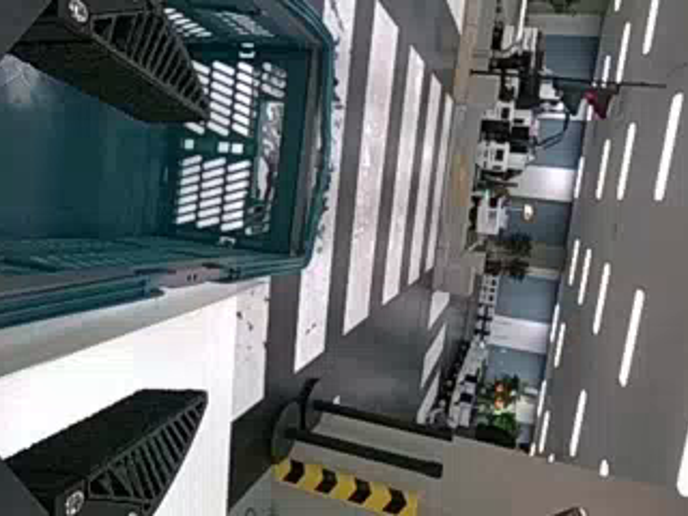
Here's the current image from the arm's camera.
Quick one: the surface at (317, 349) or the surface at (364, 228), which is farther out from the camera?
the surface at (364, 228)
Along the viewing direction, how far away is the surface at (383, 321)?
around 4.37 m
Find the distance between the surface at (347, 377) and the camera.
around 3.59 m
